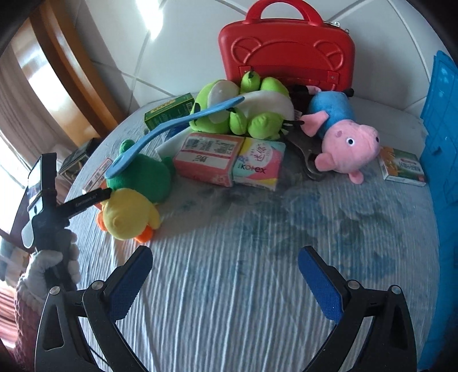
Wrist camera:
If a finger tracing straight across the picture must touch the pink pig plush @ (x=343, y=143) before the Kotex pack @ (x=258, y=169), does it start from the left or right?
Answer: Right.
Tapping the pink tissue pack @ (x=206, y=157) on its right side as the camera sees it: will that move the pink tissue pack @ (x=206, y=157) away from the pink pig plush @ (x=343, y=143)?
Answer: Yes.
